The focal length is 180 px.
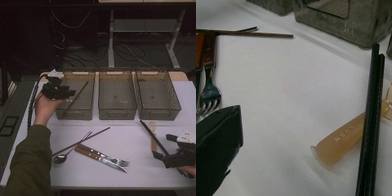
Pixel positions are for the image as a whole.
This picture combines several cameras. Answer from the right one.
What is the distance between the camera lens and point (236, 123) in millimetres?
80

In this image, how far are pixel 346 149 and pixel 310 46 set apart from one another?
0.521 ft

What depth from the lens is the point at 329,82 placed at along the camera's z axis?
193 mm

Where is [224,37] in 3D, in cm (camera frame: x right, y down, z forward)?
(-11.6, -10.2, 30.7)

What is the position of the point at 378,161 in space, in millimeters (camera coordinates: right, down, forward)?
(65, 48, 130)

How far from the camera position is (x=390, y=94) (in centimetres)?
16.4

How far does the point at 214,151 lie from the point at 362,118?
117 millimetres

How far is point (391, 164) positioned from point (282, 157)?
8.5 centimetres

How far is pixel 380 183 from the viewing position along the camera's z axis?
0.120 m

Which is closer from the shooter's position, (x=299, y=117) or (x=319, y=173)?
(x=319, y=173)

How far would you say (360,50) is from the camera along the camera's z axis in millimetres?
220

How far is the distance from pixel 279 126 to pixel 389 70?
13.4 centimetres

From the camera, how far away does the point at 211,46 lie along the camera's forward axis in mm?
272

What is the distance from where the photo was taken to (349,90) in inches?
7.09

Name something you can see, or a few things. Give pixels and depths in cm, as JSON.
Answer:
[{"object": "black chopsticks", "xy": [371, 123], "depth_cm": 13.7}, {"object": "amber plastic spoon", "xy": [349, 135], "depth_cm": 13.4}]

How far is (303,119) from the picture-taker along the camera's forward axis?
0.548 ft

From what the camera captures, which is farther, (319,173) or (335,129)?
(335,129)
